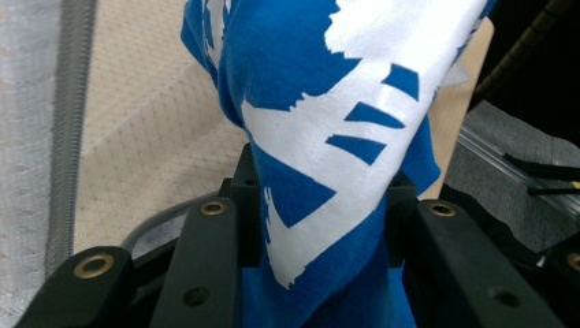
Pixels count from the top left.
Estimate how far from the lens point 532,152 is. (in cm) Digits only.
Answer:
124.6
What is the depth value of point 207,228? (in cm) Digits only.
Answer:
6.7
Estimate depth: point 192,233. (in cm) Digits only.
Answer:
6.6
